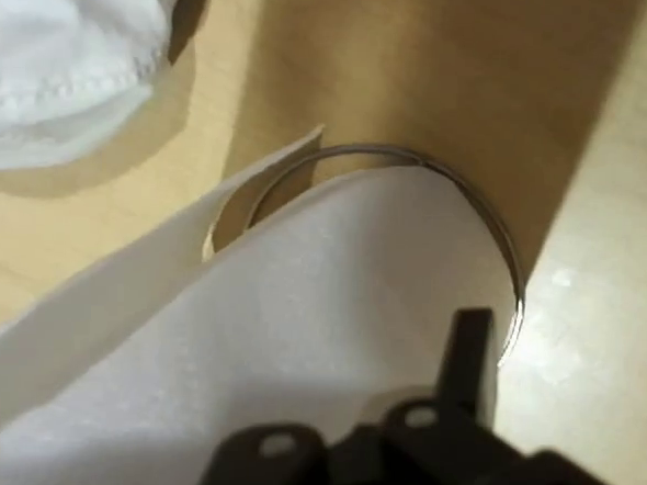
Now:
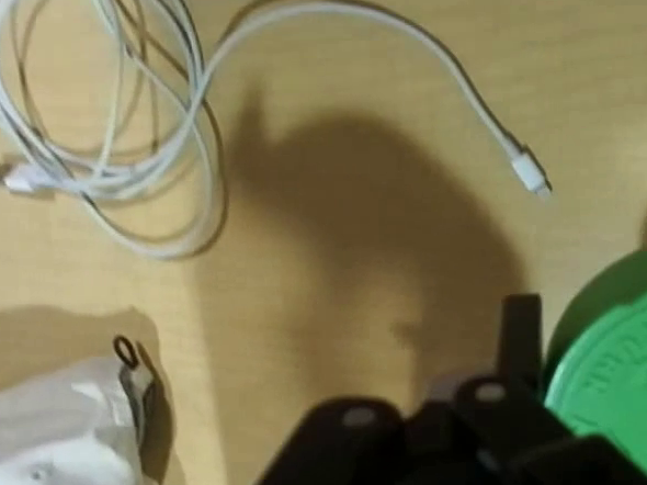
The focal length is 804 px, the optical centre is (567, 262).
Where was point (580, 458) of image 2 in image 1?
on the gripper
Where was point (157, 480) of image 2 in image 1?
[161, 69]
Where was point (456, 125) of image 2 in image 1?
out of view
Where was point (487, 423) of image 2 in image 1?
on the gripper
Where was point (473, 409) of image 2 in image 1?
on the gripper
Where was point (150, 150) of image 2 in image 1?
out of view
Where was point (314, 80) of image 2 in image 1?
out of view
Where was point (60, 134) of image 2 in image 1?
out of view
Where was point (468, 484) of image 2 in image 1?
on the gripper
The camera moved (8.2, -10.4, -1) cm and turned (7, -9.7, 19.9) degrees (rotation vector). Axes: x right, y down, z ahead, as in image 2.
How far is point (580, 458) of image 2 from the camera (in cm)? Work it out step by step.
Same point in image 1: it moves with the camera, so can't triangulate
Depth ≈ 9.8 cm
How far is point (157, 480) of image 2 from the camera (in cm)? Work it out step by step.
Same point in image 1: (161, 69)
Lens distortion: small
Corrected for the turn = (161, 69) rotated by (-7, 9.7, -19.9) degrees = (300, 293)
Disparity in y = 293 - 480 = -187 px
Pixels from centre = 293 - 262 = 31 px
Depth = (focal length · move down - pixels from centre · move ahead) / disparity = (804 · (-10.4) - 31 · (-1)) / (-187) = (-8361.6 - (-31)) / (-187) = -8330.6 / (-187) = 44.5 cm
